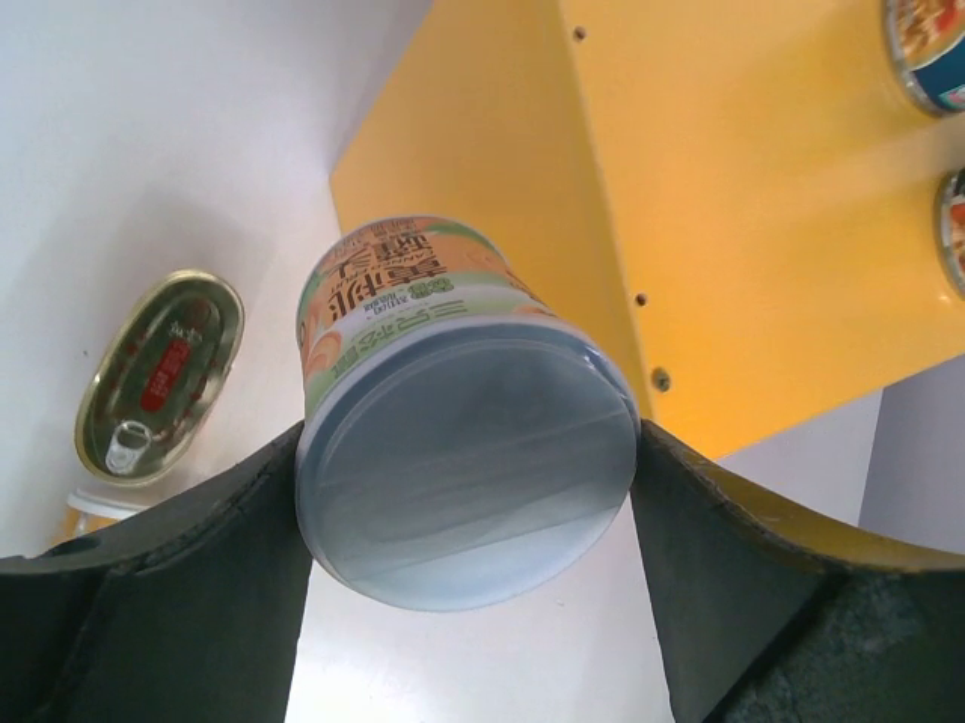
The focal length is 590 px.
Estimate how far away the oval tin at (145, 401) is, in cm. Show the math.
Real span ~ 14.5 cm
Opposite edges: (103, 478), (215, 278)
Span in the image = sqrt((215 - 103)**2 + (478 - 278)**2) = 229 px
Distance = focal length * real span / span in the image = 590 * 14.5 / 229 = 37.4 cm
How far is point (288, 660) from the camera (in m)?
0.113
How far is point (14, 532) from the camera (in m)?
0.406
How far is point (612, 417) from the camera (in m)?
0.125
